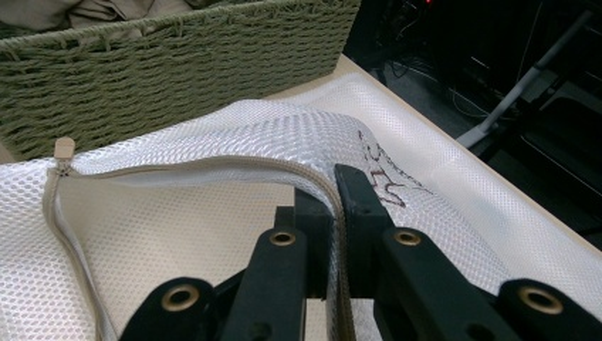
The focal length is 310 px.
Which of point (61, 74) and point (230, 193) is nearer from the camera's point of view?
point (61, 74)

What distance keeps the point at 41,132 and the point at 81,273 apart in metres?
0.116

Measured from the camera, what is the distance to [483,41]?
1491mm

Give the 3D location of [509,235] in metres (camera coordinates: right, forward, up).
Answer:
(0.221, 0.325, -0.069)

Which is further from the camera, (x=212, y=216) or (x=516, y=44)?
(x=516, y=44)

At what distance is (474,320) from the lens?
47 mm

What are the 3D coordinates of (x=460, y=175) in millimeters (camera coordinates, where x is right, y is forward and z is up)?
(188, 362, -6)

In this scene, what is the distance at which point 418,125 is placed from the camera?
396mm

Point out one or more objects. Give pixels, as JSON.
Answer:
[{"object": "beige zipper band", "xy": [215, 166]}, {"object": "mesh", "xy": [298, 135]}]

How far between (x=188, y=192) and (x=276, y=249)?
0.236 metres

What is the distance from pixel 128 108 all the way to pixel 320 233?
25.9 centimetres

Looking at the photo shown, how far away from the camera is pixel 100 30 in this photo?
217mm

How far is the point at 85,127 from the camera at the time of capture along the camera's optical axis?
25.9 centimetres

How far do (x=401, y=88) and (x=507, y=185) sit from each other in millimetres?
1396

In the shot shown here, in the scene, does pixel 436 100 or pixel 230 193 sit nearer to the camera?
pixel 230 193

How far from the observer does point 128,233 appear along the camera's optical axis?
9.74 inches

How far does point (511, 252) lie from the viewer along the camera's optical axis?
31.3cm

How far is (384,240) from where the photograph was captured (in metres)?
0.070
